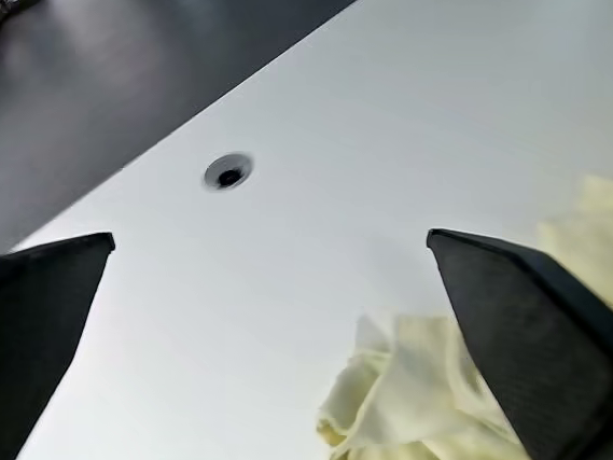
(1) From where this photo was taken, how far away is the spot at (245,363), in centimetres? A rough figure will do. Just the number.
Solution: 25
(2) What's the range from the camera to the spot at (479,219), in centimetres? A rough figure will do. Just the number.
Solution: 28
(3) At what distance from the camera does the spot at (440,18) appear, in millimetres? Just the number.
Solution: 460
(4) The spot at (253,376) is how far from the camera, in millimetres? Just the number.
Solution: 244
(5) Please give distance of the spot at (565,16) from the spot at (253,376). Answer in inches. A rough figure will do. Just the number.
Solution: 21
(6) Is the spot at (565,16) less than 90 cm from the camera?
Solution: yes
